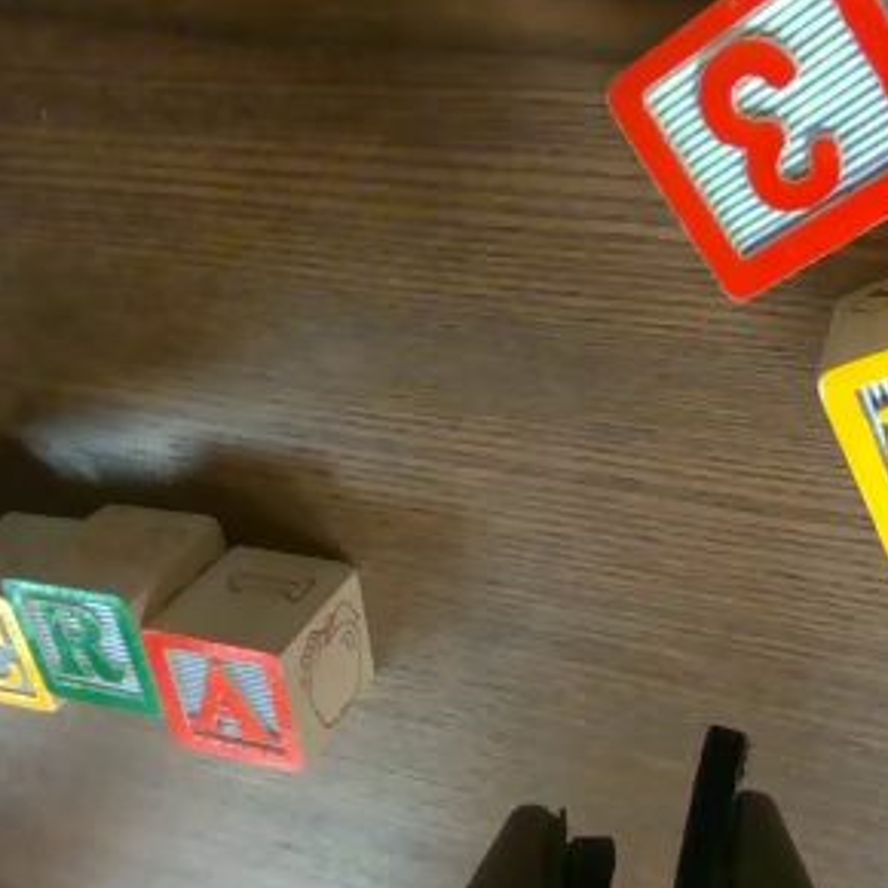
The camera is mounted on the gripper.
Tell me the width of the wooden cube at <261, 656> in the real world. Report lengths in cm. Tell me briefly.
The real width of the wooden cube at <261, 656> is roughly 4.5 cm.
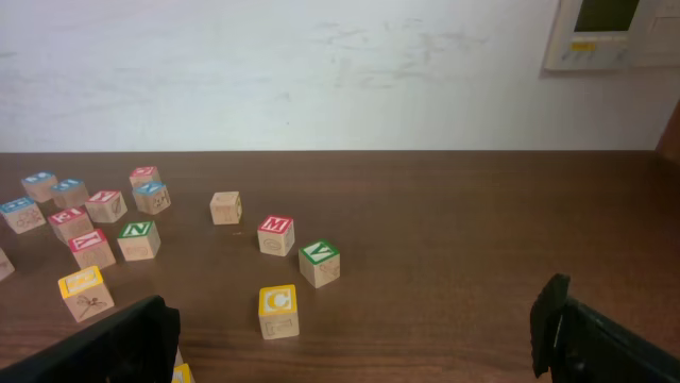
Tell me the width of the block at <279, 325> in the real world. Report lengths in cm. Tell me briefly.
The real width of the block at <279, 325> is roughly 3.0 cm.
